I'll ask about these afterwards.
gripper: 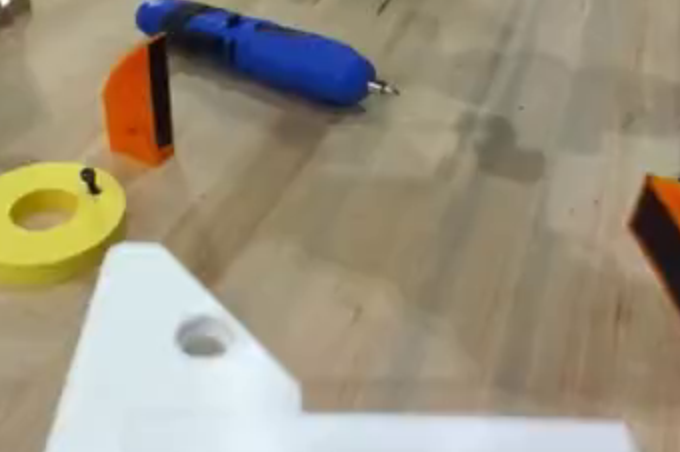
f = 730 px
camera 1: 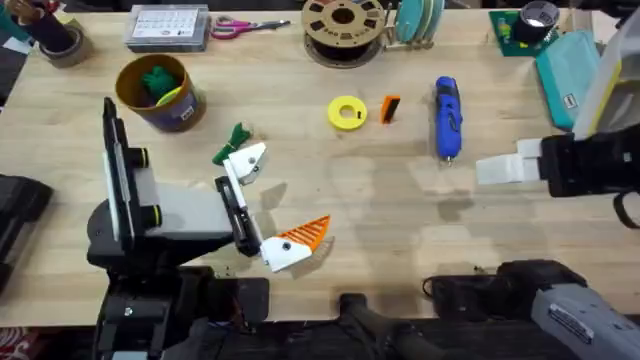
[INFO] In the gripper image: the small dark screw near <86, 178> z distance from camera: 413 millimeters.
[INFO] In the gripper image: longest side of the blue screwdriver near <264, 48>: 215 millimeters.
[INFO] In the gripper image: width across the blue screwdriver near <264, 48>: 46 millimeters.
